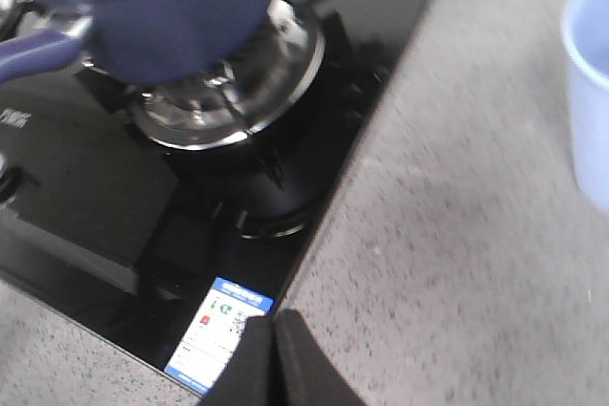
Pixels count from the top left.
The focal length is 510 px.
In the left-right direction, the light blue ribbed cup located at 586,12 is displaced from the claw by 13.4 cm right.
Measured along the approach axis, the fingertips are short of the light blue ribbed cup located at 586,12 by 13.8 cm.
